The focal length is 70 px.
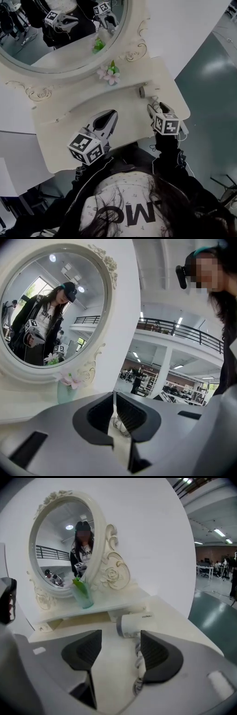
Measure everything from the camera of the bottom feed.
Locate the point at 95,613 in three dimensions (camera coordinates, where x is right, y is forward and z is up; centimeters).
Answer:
(-12.8, 37.6, -9.4)

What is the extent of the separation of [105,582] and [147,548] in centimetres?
26.2

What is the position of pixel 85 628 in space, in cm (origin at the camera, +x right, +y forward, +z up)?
(-15.8, 29.5, -14.8)

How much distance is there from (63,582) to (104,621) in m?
0.31

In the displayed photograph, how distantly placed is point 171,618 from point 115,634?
8.75 inches

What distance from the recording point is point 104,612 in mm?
361

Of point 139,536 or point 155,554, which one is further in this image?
point 155,554

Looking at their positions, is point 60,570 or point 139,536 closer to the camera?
point 139,536

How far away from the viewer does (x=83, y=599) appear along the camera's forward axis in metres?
0.27

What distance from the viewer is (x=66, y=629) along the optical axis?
30.9 cm

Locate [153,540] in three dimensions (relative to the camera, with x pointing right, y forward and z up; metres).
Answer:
(0.163, 0.258, 0.267)

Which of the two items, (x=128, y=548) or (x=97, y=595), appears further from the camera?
(x=97, y=595)

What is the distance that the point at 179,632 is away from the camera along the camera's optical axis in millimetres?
166

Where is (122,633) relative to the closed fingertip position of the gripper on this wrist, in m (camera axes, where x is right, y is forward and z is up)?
(0.016, 0.085, -0.059)

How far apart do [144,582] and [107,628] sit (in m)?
0.28

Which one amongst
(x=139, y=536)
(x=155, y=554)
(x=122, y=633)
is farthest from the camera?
(x=155, y=554)

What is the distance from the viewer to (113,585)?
1.101 feet

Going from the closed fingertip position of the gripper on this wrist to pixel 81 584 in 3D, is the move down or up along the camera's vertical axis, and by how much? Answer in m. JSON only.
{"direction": "up", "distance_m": 0.095}

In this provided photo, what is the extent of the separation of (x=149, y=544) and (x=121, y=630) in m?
0.38

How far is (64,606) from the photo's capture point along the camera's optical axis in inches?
13.69

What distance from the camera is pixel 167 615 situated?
0.805ft

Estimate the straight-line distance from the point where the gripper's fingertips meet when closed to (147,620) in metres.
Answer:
0.12

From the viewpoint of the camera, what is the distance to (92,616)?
0.36m

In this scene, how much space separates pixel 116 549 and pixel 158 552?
20.8 cm

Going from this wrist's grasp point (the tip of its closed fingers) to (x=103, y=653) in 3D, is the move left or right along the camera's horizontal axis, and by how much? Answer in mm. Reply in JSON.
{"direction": "left", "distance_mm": 44}

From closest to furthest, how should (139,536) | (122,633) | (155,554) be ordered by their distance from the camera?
(122,633), (139,536), (155,554)

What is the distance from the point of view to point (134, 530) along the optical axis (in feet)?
0.77
